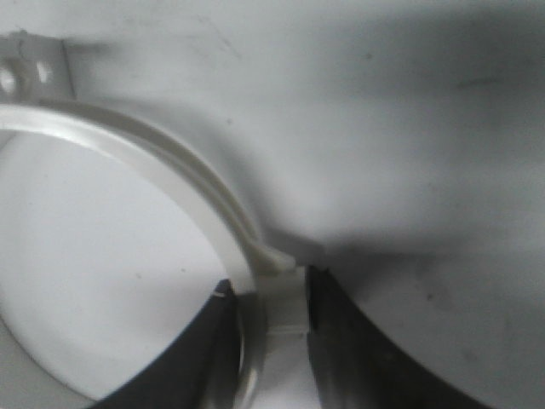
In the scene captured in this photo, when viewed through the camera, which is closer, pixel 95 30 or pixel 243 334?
pixel 243 334

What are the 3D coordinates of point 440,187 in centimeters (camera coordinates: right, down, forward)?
(4.6, -0.2, 11.4)

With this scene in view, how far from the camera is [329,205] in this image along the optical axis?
0.12 metres

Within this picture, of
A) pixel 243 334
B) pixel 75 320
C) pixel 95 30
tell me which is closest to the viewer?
pixel 243 334

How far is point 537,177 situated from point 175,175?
0.300ft

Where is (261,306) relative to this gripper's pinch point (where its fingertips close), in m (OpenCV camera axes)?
(-0.005, -0.004, -0.010)

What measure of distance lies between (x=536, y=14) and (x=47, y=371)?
0.636ft

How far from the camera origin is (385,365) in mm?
72

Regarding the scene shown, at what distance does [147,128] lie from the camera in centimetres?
12.2

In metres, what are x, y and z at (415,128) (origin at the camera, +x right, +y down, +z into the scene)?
(0.039, -0.018, 0.113)

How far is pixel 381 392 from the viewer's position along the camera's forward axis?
6.4 cm

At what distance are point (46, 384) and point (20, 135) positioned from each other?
0.09 meters

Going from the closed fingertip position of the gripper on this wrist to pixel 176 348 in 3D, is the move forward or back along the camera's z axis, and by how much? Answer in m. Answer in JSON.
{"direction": "back", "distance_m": 0.037}

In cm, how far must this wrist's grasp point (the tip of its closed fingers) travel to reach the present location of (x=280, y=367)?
3.1

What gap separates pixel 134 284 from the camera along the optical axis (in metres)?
0.15

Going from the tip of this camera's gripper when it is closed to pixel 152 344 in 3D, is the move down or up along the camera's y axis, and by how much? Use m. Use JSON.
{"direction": "down", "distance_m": 0.021}

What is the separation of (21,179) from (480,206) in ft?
0.49

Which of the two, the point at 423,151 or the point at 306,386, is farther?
the point at 306,386

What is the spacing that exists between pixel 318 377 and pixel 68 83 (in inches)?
4.46

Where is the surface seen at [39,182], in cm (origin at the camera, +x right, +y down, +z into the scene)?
(-8.0, -0.4, 14.7)

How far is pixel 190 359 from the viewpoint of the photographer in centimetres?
7.6

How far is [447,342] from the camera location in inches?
4.81

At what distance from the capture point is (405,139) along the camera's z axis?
11.4 cm

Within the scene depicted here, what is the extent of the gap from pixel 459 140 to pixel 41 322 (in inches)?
6.13

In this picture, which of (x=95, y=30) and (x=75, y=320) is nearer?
(x=95, y=30)

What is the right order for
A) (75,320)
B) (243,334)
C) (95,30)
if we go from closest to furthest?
(243,334)
(95,30)
(75,320)

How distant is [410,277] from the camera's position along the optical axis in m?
0.12
